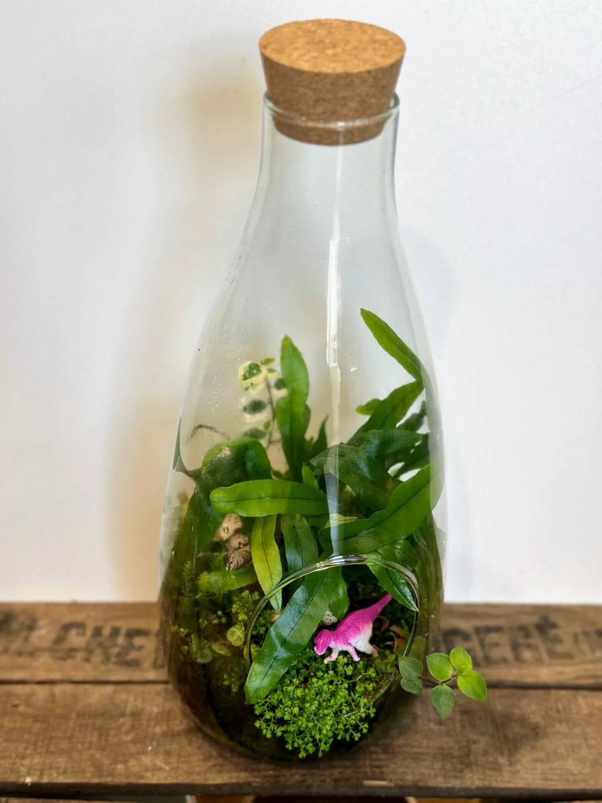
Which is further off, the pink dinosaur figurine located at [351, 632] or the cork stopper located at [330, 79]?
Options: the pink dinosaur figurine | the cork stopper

the pink dinosaur figurine

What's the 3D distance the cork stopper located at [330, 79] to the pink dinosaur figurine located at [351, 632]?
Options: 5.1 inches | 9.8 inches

9.8 inches

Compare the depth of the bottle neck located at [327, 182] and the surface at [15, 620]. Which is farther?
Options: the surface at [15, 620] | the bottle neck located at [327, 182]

the surface at [15, 620]

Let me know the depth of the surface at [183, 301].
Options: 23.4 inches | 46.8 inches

23.4 inches

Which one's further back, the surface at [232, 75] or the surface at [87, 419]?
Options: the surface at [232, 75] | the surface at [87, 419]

the surface at [87, 419]

